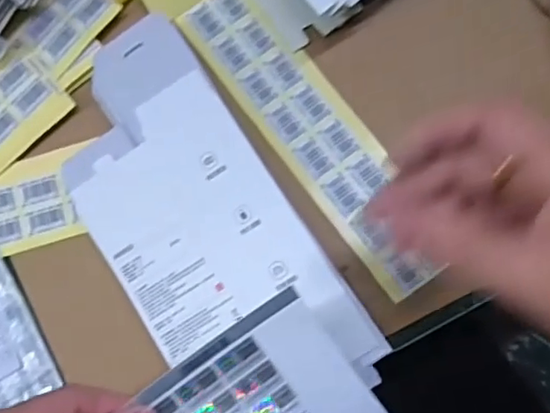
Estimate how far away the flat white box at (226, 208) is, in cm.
38.1
